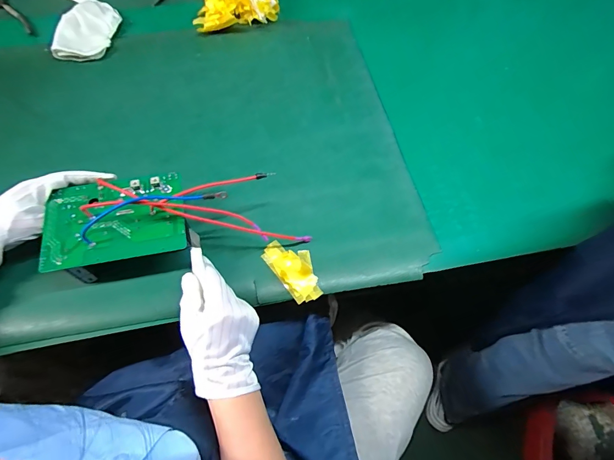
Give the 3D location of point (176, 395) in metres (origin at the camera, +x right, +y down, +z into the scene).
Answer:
(-0.162, 0.206, 0.448)

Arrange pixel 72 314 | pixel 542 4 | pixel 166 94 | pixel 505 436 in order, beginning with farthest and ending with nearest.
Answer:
pixel 505 436, pixel 542 4, pixel 166 94, pixel 72 314

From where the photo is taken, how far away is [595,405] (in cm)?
104.0

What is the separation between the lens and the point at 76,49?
1.889 feet

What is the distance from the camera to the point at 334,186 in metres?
0.526

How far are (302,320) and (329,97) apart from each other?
14.22 inches

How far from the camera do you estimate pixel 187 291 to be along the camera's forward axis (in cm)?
41.1

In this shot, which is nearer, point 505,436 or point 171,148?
point 171,148

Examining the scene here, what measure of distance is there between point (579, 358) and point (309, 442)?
0.390 meters

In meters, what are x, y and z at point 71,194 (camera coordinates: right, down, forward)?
(-0.285, -0.043, 0.434)

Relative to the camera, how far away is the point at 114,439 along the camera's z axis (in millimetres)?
314

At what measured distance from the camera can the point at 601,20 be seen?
0.876 m

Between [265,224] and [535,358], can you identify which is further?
[535,358]

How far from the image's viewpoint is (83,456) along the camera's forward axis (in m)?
0.287

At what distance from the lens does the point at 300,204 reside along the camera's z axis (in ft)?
1.672

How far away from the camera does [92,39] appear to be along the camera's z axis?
1.904 ft

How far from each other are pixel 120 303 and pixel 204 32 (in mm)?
480

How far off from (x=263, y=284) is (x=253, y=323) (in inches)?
2.12

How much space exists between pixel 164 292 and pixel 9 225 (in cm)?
18.0

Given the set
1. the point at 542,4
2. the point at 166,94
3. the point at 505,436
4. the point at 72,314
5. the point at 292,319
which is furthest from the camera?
the point at 505,436

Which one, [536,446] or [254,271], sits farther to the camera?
[536,446]

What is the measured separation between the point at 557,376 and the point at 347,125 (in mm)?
535

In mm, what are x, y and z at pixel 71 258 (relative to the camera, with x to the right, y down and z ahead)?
(-263, 31, 401)
